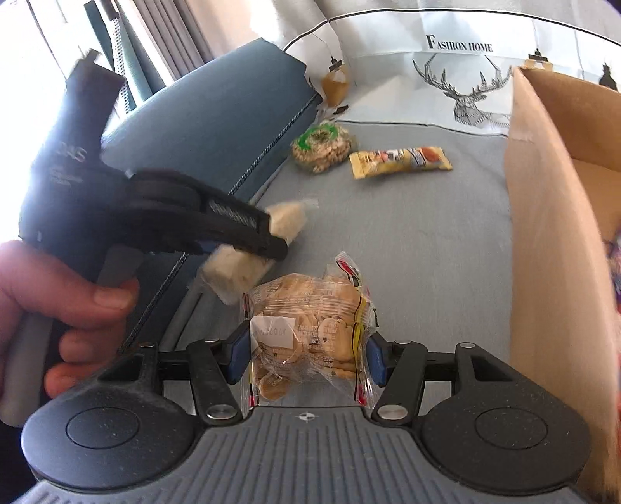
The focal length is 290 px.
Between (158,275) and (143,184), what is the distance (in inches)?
6.51

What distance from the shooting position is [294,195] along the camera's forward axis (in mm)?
350

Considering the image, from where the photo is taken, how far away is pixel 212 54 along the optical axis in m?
0.770

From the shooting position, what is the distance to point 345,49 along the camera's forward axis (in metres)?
0.440

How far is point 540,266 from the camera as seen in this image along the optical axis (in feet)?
0.442

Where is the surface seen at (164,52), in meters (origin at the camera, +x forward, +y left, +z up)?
(0.618, 0.426, 0.620)

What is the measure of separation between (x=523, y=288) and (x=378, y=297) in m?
0.119

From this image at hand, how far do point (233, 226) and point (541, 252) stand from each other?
18.3 cm

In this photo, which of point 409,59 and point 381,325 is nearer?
point 381,325

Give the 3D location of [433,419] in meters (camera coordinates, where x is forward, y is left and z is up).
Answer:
(0.052, -0.027, -0.034)

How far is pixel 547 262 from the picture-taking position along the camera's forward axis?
12.4cm

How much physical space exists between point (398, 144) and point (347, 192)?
0.373ft

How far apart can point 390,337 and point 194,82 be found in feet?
1.197

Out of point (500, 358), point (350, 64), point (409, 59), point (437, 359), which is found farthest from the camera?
point (350, 64)

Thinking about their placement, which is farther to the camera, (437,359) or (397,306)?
(397,306)

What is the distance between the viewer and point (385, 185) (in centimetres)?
31.4

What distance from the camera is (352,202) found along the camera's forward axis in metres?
0.311

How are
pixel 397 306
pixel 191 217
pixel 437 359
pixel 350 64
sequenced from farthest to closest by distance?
pixel 350 64, pixel 397 306, pixel 191 217, pixel 437 359

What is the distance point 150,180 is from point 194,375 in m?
0.087

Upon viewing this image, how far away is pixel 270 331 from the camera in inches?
4.75

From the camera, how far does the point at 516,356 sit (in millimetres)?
152

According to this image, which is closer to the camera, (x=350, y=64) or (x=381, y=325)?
(x=381, y=325)

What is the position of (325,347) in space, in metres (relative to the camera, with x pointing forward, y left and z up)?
(0.114, -0.007, -0.035)
